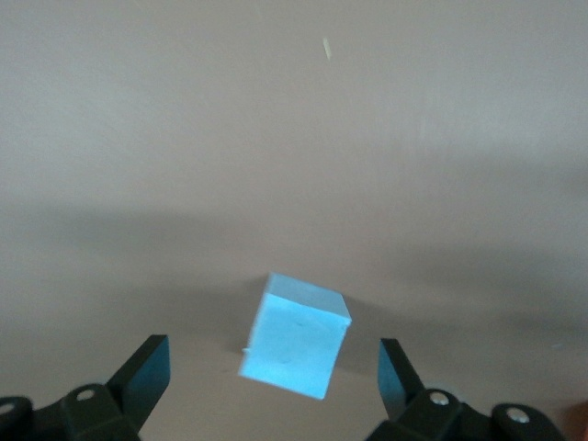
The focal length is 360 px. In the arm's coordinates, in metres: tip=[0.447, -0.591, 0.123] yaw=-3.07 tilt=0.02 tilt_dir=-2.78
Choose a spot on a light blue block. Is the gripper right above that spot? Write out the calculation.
Light blue block: at (303, 321)
Going straight down, the gripper lands at: (279, 311)
Offset right in the image ≈ 0.016 m
Offset up in the image ≈ -0.006 m
Image right, in the arm's axes = (cos(yaw), sin(yaw)) = (cos(-3.07), sin(-3.07)) = (-0.997, -0.072)
Image up, in the arm's axes = (-sin(yaw), cos(yaw)) = (0.072, -0.997)
Move = offset right · image right + offset up · image up = 0.016 · (-0.997, -0.072) + (-0.006) · (0.072, -0.997) = (-0.016, 0.005) m
Target = tip + move = (0.447, -0.591) + (-0.016, 0.005) = (0.431, -0.586) m
Distance to move = √((-0.016)² + 0.005²) = 0.017 m
Lined up (within 0.02 m)? 0.017 < 0.02, so yes
